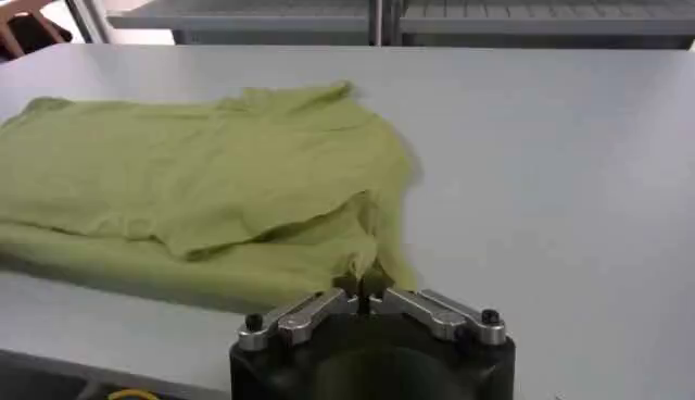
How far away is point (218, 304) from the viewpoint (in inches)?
11.38

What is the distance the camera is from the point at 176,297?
298 mm

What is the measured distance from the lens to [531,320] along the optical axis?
0.261m
